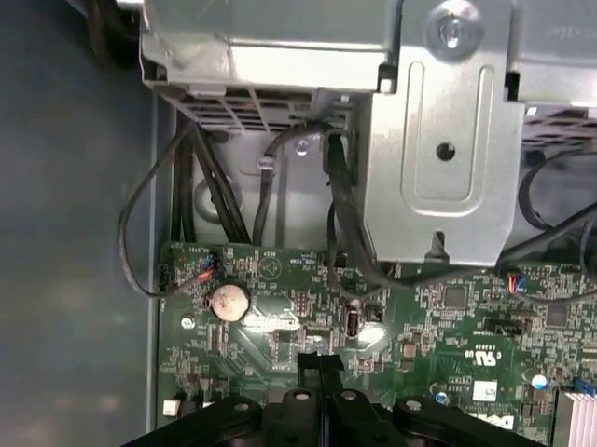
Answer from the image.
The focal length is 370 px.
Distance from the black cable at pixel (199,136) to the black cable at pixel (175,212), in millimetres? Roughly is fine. 47 mm.
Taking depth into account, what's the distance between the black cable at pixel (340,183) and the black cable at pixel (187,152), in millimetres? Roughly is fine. 120 mm.
